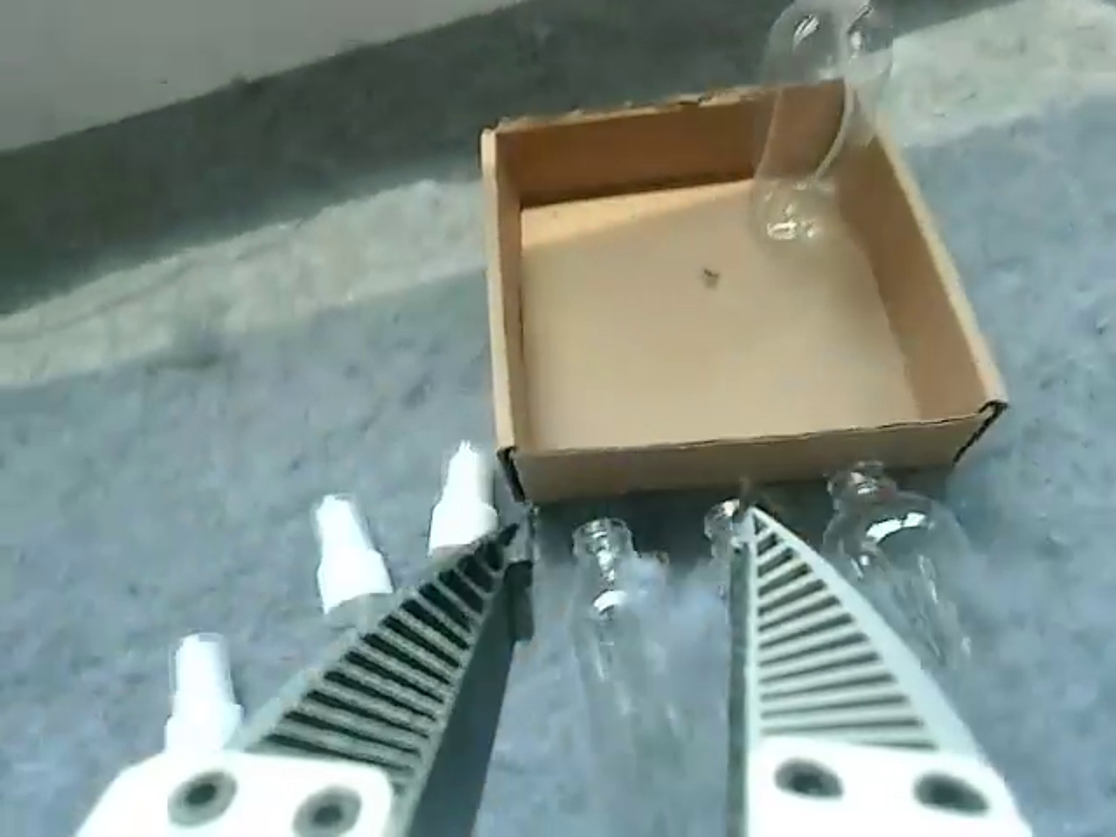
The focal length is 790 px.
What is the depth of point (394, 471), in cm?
28.9
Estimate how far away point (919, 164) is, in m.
0.336
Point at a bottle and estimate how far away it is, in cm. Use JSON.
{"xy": [827, 56], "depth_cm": 25.5}
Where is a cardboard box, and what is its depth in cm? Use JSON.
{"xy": [675, 353], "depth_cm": 29.8}
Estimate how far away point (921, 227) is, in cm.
26.9
